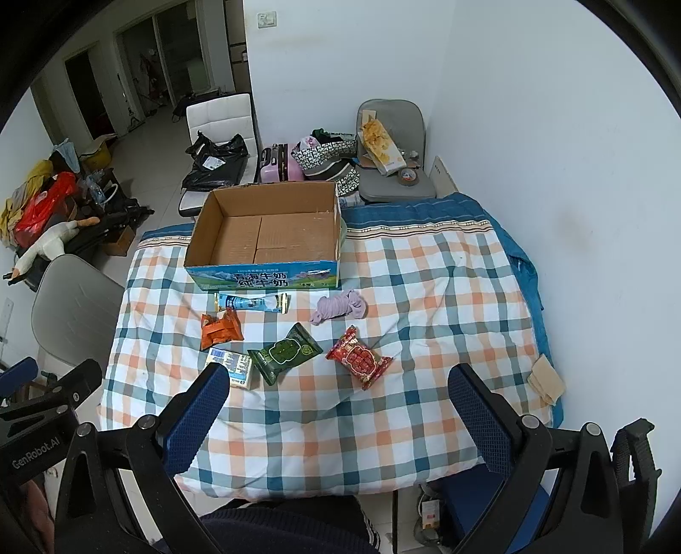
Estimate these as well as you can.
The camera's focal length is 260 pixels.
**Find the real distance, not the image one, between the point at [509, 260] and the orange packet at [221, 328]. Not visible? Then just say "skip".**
A straight line from the point at [509, 260] to the orange packet at [221, 328] would be 80.6 cm long.

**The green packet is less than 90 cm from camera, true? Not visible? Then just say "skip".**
yes

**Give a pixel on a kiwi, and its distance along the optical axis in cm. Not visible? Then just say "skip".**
skip

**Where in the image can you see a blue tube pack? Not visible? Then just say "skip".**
[251, 303]

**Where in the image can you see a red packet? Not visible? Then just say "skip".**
[358, 357]

